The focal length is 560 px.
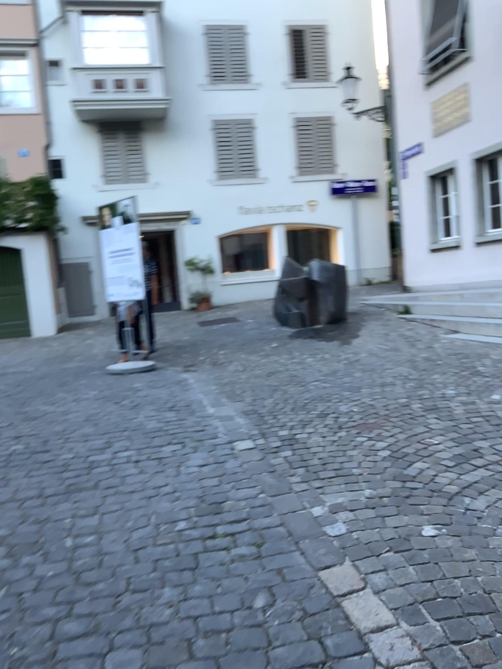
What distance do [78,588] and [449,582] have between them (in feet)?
4.89

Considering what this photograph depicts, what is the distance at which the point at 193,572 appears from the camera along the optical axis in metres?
2.39

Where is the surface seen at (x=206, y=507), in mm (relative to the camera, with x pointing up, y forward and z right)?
(-968, 3023, -233)

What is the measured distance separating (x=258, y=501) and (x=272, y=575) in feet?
2.35

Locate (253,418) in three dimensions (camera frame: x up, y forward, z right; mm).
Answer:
(-746, 4602, 31)

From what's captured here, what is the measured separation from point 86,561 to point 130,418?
2.39 meters

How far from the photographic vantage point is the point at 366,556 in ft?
7.72

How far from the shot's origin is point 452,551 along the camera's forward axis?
2.32 metres

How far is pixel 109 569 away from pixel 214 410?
2.54 metres

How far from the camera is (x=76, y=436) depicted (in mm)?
4484

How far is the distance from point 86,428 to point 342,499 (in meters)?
2.54

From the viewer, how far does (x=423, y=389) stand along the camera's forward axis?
4.74m

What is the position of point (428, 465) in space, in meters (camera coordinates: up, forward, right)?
(-0.79, 3.19, 1.02)

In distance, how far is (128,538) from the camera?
275 cm

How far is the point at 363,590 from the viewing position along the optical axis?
213 cm

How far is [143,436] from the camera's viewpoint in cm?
437

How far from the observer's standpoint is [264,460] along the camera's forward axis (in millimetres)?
3639
